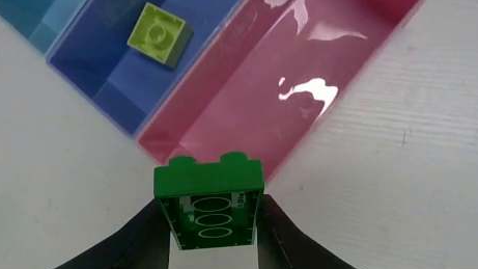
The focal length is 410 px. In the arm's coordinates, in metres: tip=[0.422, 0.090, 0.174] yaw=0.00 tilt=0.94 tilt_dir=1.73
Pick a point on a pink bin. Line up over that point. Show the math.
Pink bin: pixel (310, 55)
Going straight down, the gripper lands at: (214, 204)
Error right in the picture ≈ 0.034 m
Error up in the picture ≈ 0.089 m
Picture right, in the arm's axes = (cos(yaw), sin(yaw)) = (cos(0.00), sin(0.00)) = (1.000, 0.000)
Picture up, in the arm's axes = (-sin(yaw), cos(yaw)) = (0.000, 1.000)
Move = error right × picture right + error up × picture up = 0.034 × (1.000, 0.000) + 0.089 × (0.000, 1.000) = (0.034, 0.089) m
New position = tip + move = (0.422, 0.090) + (0.034, 0.089) = (0.456, 0.179) m
Length of the move = √(0.034² + 0.089²) = 0.095 m
Lined up already (within 0.02 m)? 0.095 ≥ 0.02, so no
